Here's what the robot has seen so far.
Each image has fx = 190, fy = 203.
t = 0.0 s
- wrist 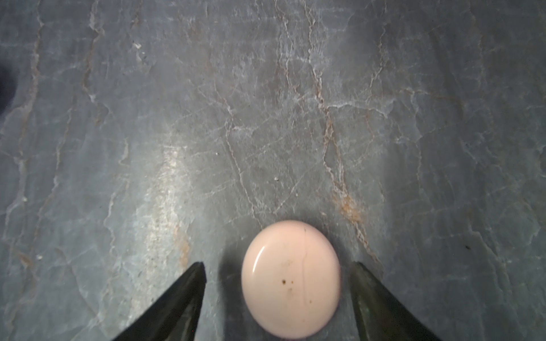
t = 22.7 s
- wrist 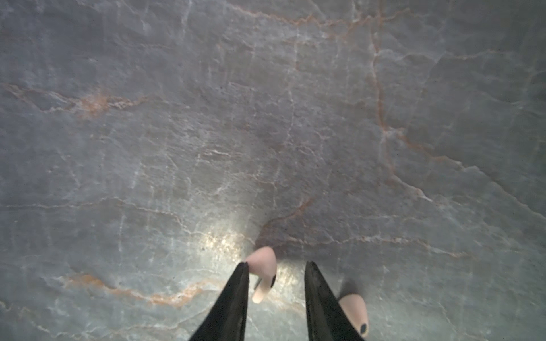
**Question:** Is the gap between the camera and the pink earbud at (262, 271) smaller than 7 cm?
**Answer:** No.

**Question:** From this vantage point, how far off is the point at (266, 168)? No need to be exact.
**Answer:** 10 cm.

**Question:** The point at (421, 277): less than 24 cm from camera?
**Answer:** Yes.

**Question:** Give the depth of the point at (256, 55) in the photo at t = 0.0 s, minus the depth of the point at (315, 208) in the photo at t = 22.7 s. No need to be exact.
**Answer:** 3 cm.

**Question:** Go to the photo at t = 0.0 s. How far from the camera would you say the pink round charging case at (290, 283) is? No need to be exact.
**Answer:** 9 cm.

